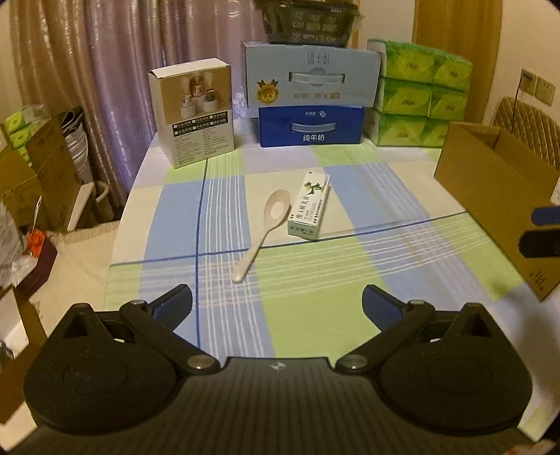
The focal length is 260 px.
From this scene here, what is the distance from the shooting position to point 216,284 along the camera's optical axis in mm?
293

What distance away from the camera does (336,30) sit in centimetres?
39.5

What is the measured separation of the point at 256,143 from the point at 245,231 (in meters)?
0.27

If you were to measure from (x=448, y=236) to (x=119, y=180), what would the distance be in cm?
167.5

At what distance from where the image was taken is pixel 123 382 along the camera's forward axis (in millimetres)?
46

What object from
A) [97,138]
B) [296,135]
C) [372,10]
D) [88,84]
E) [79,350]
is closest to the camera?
[79,350]

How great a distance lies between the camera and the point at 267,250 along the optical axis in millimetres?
334

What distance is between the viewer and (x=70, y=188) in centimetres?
89.2

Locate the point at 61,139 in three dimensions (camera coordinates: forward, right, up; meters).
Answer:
(0.826, -0.985, 0.383)

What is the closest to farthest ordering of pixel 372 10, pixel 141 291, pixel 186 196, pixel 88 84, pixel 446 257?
pixel 141 291
pixel 446 257
pixel 186 196
pixel 372 10
pixel 88 84

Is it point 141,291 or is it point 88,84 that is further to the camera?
point 88,84

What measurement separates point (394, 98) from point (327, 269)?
0.42 meters

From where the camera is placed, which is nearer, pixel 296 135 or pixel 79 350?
pixel 79 350

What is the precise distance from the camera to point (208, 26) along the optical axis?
105.8cm

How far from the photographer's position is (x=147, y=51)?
1.01m

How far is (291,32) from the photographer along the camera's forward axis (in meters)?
0.39

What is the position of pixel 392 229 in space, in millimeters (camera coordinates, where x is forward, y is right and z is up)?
(364, 167, -8)

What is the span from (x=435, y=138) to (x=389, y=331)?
2.155ft

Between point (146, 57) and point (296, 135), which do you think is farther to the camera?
point (146, 57)

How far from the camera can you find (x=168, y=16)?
0.90m

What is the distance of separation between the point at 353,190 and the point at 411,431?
1.380 feet

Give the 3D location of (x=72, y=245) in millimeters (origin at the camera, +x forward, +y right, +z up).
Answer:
(668, -690, -70)

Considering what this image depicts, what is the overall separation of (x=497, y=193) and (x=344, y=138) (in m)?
0.34
